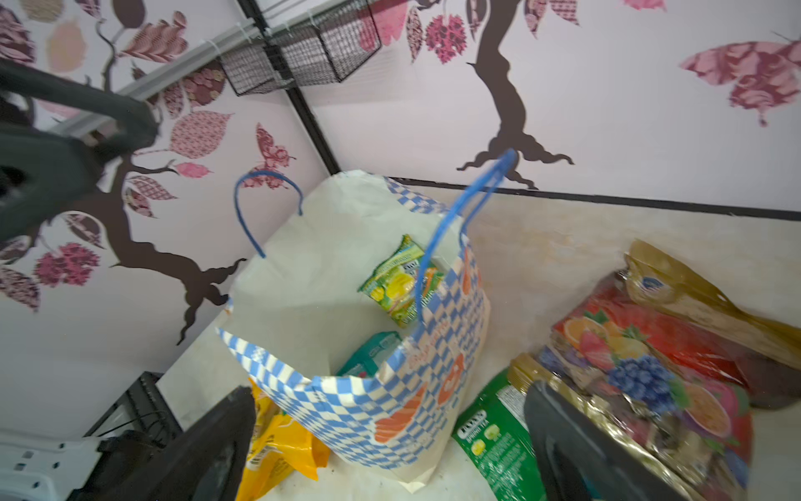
With the gripper as reference, the green-yellow packet @ [401, 282] sits to the right.
The arm's lateral step to align the jaws with the teal packet @ [373, 351] is 0.032 m to the left.
